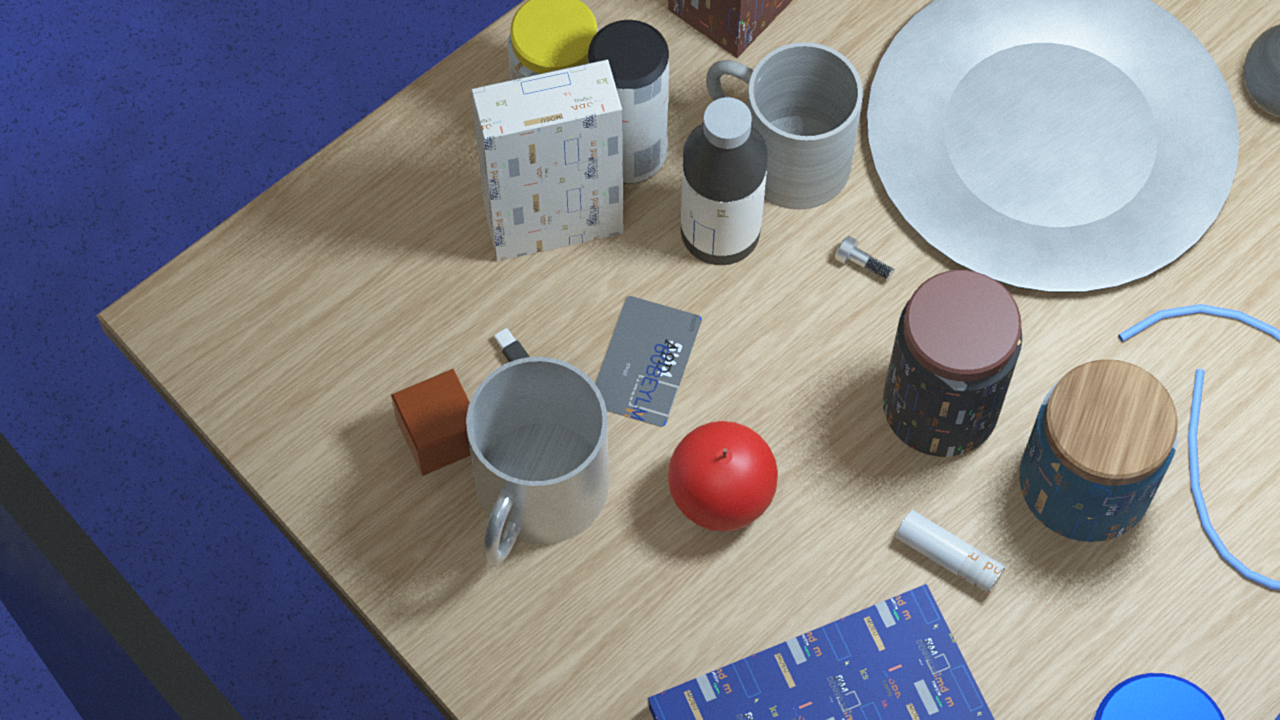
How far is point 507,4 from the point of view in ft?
8.459

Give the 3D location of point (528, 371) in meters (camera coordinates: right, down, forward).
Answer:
(-0.070, 0.007, 1.580)

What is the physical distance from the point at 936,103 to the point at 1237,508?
1.160ft

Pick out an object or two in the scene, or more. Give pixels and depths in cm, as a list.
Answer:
- box (550, 159): 160.2 cm
- jar (1099, 450): 153.6 cm

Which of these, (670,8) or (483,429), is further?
(670,8)

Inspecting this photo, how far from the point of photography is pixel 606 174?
1639 mm

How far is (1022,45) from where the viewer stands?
1.779 metres

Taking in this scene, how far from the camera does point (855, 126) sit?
1667 millimetres

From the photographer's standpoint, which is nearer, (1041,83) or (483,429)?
(483,429)

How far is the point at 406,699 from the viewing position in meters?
2.264

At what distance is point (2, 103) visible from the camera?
8.293ft

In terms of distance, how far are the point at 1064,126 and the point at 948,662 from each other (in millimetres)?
410

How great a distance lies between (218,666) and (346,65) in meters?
0.644

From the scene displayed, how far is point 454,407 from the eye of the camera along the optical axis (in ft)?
5.301

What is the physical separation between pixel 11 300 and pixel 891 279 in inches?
42.12

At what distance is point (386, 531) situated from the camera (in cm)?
162.7

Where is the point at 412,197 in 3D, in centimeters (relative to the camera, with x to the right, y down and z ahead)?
(-15.8, -11.3, 173.2)

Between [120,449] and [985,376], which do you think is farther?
[120,449]
